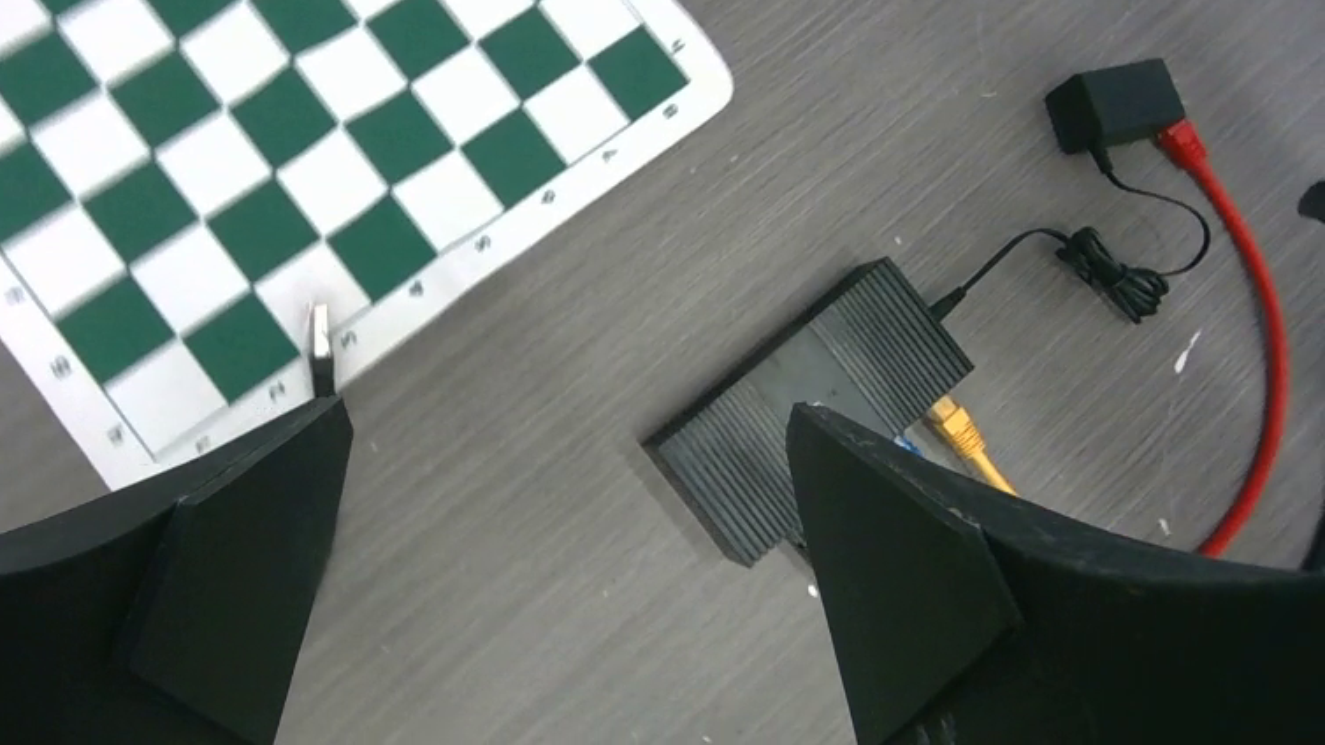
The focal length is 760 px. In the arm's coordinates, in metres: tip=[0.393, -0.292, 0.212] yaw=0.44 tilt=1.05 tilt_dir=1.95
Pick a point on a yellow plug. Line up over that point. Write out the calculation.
Yellow plug: pixel (949, 419)
Going straight down, the gripper lands at: (526, 440)
Offset right in the image: about 0.193 m
Offset up in the image: about 0.009 m
Image right, in the arm's axes = (cos(yaw), sin(yaw)) = (cos(0.44), sin(0.44)) = (0.905, 0.426)
Image up, in the arm's axes = (-sin(yaw), cos(yaw)) = (-0.426, 0.905)
Move = offset right * image right + offset up * image up = 0.193 * (0.905, 0.426) + 0.009 * (-0.426, 0.905) = (0.171, 0.090) m
New position = tip + move = (0.393, -0.292) + (0.171, 0.090) = (0.564, -0.202) m
Length of the move = sqrt(0.171^2 + 0.090^2) = 0.193 m
Lined up already (within 0.02 m)? 0.193 >= 0.02, so no
